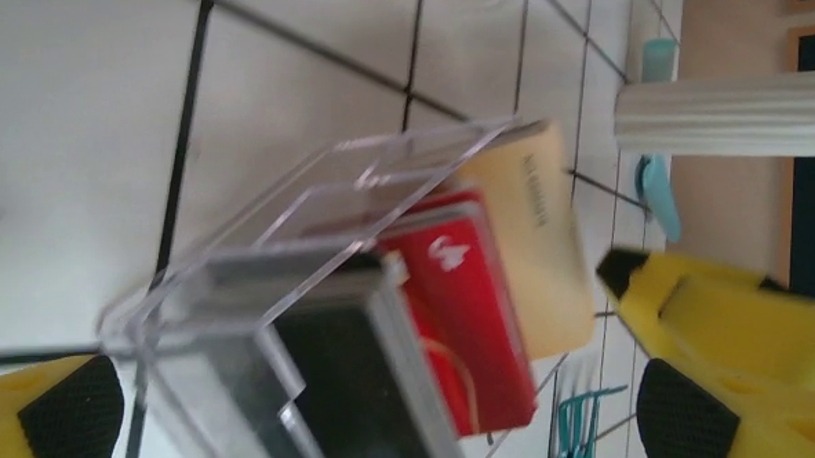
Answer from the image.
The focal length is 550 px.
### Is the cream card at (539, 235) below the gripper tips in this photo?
No.

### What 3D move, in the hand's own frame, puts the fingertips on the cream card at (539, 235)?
The fingertips will meet the cream card at (539, 235) after a gripper-frame move of 0.052 m to the right, 0.021 m down and 0.081 m forward.

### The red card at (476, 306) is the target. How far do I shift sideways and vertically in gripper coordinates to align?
Aligning the claw with the red card at (476, 306) in the tool frame takes 0.029 m to the right and 0.031 m down.

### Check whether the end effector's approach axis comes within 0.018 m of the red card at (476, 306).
No.

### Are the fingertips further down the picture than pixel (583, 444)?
No.

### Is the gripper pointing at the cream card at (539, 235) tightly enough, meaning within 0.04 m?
No.

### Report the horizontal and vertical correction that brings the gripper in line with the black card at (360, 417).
The move is 0.004 m to the left and 0.045 m down.

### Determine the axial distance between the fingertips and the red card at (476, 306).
0.059 m more.

